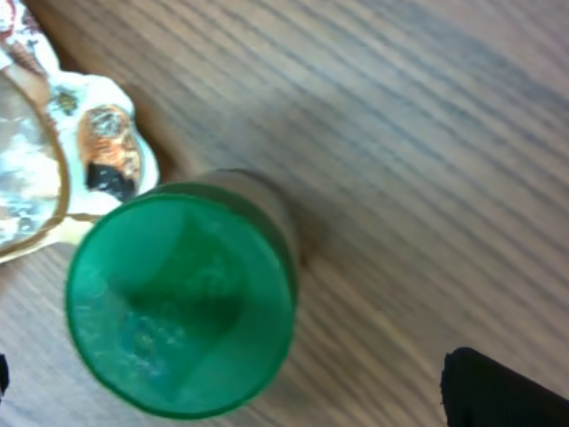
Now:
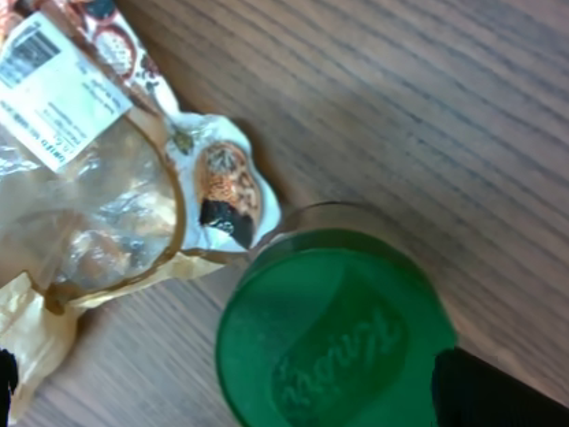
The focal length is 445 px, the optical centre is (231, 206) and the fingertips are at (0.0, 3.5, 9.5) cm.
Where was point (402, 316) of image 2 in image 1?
[241, 260]
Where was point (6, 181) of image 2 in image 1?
out of view
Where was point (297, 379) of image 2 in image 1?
[144, 325]
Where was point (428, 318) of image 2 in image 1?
[265, 261]
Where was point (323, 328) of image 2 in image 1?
[167, 272]
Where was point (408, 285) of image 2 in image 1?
[246, 229]
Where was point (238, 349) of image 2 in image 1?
[87, 295]
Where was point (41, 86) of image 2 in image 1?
out of view
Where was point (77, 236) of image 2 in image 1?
out of view
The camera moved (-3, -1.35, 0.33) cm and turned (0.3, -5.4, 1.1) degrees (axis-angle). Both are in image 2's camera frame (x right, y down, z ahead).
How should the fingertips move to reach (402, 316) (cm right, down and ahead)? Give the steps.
In image 1: (241, 260)
Lens distortion: small
Without the rotation = (241, 260) rotated by (-0.3, 5.4, -1.1) degrees = (284, 262)
Shift in x = 284 − 402 = -118 px
Pixels from centre = 284 − 231 = 53 px
Depth = (focal length × move right − pixels from centre × move ahead) ÷ shift = (445 × (-3) − 53 × 0.33) ÷ (-118) = (-1335 − 17.49) ÷ (-118) = -1352.49 ÷ (-118) = 11.5 cm
Right of the camera = (x − centre x) × depth ÷ focal length = (402 − 231) × 11.5 ÷ 445 = 4.4 cm
Down from the camera = (y − centre y) × depth ÷ focal length = (316 − 206) × 11.5 ÷ 445 = 2.8 cm
Offset = (right, down, depth) − fingertips = (4.4, 2.8, 11.5) − (0.0, 3.5, 9.5) = (4.4, -0.7, 2.0) cm
Is that point where the fingertips would close? no
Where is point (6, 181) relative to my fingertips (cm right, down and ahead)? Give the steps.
In image 1: out of view, so can't triangulate
Depth ≈ 15.7 cm
Right of the camera = (x − centre x) × depth ÷ focal length = (6 − 231) × 15.7 ÷ 445 = -7.9 cm
Down from the camera = (y − centre y) × depth ÷ focal length = (181 − 206) × 15.7 ÷ 445 = -0.9 cm
Offset = (right, down, depth) − fingertips = (-7.9, -0.9, 15.7) − (0.0, 3.5, 9.5) = (-7.9, -4.4, 6.2) cm
Is that point where the fingertips would close? no
